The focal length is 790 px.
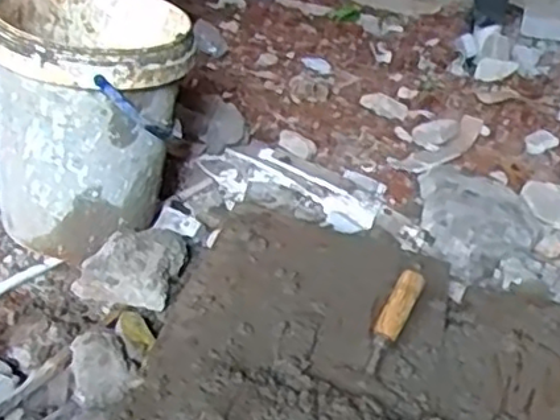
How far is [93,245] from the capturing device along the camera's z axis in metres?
1.215

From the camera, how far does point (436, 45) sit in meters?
2.536

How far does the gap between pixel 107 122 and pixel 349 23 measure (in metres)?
1.636

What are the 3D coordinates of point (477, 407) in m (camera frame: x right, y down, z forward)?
(0.254, 0.255, 1.051)

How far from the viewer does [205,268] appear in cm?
117.1

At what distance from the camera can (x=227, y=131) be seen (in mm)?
1668

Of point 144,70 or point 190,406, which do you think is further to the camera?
point 144,70

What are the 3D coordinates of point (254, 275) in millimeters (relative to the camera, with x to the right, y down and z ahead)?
(-39, 97, 1181)

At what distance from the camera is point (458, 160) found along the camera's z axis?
1.759 meters

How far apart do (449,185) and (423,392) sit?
606 millimetres

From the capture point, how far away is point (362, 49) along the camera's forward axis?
8.022 ft

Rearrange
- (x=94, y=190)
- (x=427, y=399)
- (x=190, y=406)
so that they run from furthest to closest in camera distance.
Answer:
1. (x=94, y=190)
2. (x=427, y=399)
3. (x=190, y=406)

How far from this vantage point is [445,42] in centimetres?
255.8

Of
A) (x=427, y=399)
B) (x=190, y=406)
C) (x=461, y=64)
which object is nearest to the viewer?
(x=190, y=406)

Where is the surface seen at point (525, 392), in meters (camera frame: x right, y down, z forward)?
(0.323, 0.242, 1.080)

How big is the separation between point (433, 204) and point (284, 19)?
3.945ft

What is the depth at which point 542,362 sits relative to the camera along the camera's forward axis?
113.2 centimetres

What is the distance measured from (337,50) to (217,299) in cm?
139.7

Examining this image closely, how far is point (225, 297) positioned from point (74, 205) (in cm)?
27.0

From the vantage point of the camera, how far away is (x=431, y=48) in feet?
8.298

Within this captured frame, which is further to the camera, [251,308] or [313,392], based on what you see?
[251,308]

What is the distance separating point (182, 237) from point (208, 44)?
1.011 metres

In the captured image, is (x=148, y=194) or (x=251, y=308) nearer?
(x=251, y=308)
